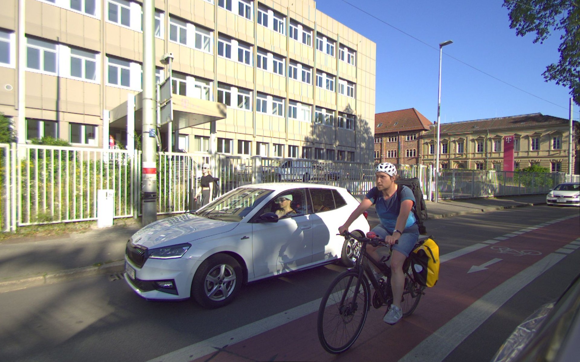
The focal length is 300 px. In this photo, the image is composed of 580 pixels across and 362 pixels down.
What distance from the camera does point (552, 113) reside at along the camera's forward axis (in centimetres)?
5229

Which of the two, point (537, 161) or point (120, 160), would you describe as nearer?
point (120, 160)

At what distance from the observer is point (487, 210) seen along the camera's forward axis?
14.2 metres

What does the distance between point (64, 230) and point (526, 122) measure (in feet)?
217

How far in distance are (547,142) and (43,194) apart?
6571cm

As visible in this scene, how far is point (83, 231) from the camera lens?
697 cm

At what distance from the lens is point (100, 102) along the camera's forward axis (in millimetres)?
22311

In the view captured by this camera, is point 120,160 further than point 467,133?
No

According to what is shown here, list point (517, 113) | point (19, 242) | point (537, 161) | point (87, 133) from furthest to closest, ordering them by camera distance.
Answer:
1. point (517, 113)
2. point (537, 161)
3. point (87, 133)
4. point (19, 242)

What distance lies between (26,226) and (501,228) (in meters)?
12.5

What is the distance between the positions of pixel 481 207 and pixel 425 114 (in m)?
64.5

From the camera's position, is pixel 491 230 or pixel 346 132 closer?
pixel 491 230

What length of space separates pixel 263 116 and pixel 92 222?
2646 cm

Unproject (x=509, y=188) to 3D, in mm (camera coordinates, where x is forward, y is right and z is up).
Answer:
(22859, 17039, -791)

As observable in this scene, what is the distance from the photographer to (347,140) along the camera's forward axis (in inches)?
1694

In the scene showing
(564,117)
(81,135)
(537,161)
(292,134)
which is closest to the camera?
(81,135)

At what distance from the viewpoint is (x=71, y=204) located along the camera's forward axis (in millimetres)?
7876

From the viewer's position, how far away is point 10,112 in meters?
19.0

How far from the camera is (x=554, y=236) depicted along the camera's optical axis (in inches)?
303

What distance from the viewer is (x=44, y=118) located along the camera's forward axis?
67.2 feet

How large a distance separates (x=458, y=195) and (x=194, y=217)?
1892cm

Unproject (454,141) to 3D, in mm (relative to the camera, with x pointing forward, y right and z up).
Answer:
(60605, 34093, 6976)

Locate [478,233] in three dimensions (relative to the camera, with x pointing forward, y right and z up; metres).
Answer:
(8.08, 5.18, -1.46)
